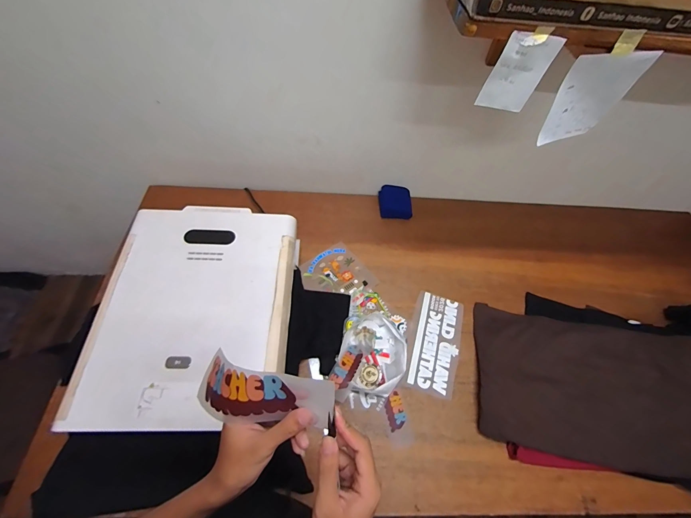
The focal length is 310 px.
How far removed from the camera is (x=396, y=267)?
3.197 ft

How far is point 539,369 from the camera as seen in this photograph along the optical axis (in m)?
0.816

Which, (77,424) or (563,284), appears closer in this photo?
(77,424)

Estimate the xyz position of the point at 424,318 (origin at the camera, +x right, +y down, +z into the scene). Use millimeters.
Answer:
(229, 171, 894)

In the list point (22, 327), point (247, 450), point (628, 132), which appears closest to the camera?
point (247, 450)

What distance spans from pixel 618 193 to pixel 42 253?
2532 mm

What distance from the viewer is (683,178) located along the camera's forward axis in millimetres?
1088

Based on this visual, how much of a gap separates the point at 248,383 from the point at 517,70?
553 mm

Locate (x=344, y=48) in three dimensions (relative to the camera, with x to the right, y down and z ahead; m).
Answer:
(-0.004, -0.546, 0.802)

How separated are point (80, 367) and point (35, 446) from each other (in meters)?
0.228

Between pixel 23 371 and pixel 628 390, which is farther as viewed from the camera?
pixel 23 371

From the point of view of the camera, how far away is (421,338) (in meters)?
0.861

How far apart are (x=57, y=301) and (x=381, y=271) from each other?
67.99 inches

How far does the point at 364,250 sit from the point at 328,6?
631 mm

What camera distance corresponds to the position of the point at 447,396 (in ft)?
2.587

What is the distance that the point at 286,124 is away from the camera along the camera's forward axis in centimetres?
93.6

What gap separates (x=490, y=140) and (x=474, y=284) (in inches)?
17.94

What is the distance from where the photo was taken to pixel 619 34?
41.6 centimetres

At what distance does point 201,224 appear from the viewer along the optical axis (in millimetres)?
786

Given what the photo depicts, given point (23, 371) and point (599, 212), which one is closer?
point (23, 371)

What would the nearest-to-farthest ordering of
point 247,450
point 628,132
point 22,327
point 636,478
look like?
point 247,450 → point 636,478 → point 628,132 → point 22,327

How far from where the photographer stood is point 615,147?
96.5 centimetres

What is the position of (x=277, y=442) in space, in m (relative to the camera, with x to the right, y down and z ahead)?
(-0.070, 0.189, 0.318)
